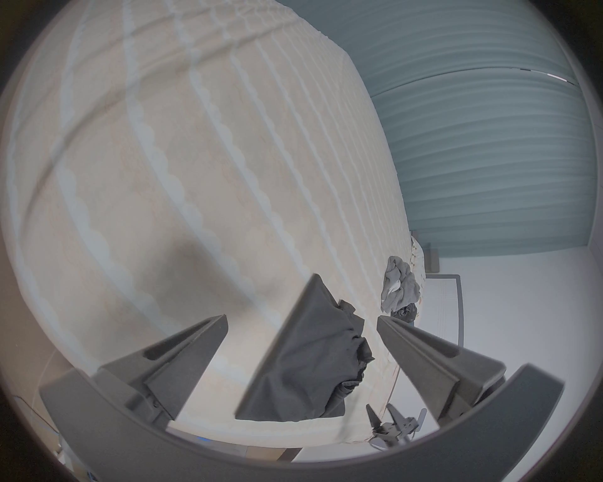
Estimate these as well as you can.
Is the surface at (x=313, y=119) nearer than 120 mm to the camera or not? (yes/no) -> No.
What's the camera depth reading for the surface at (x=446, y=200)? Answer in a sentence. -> From where the picture was taken, the surface at (x=446, y=200) is about 1137 mm away.
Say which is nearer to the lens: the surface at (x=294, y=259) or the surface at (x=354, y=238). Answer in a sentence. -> Measured from the camera, the closer of the surface at (x=294, y=259) and the surface at (x=354, y=238) is the surface at (x=294, y=259).
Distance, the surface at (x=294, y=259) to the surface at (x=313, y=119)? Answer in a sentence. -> A string stretched from the surface at (x=294, y=259) to the surface at (x=313, y=119) would measure 270 mm.
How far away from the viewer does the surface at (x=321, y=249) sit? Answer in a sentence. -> The surface at (x=321, y=249) lies at roughly 261 mm from the camera.
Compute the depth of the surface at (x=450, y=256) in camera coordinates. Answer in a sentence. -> The range from the camera to the surface at (x=450, y=256) is 1351 mm.
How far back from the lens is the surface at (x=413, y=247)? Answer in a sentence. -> The camera is separated from the surface at (x=413, y=247) by 1207 mm.
